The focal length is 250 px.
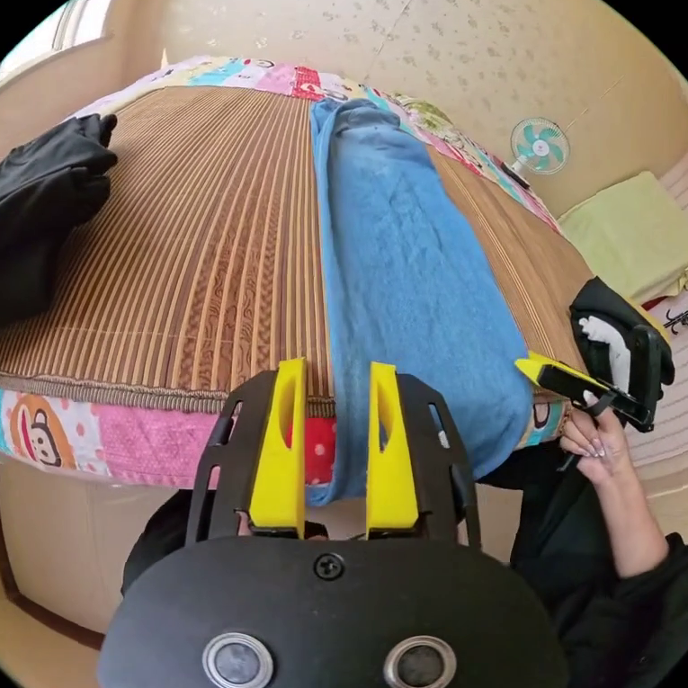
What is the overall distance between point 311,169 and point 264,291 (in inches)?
9.29

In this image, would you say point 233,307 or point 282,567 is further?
point 233,307

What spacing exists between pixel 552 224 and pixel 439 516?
1.527 metres

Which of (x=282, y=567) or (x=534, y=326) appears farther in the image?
(x=534, y=326)

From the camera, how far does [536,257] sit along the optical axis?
563 mm

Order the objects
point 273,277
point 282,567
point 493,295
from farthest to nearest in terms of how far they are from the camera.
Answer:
1. point 493,295
2. point 273,277
3. point 282,567

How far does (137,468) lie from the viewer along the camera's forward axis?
0.394 feet

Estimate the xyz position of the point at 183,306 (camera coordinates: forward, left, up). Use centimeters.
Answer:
(16.2, 11.5, 2.9)

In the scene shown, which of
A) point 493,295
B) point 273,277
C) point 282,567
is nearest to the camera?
point 282,567

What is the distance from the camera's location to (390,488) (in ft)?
0.217

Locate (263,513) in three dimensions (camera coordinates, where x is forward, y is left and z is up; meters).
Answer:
(0.058, 0.022, -0.046)

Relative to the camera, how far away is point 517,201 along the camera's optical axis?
80.1 centimetres

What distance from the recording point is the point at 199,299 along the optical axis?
169 mm

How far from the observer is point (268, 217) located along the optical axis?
0.768 ft

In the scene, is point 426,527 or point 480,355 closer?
point 426,527

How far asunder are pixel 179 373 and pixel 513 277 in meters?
0.527

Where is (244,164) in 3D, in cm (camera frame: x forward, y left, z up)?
(27.0, 12.6, 23.4)

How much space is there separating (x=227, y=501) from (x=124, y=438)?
4.76 inches

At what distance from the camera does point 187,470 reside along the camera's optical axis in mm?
132

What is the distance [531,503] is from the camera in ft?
1.263

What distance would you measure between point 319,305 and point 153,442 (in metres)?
0.157

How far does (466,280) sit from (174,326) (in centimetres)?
30.7

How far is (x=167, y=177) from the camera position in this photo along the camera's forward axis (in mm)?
217
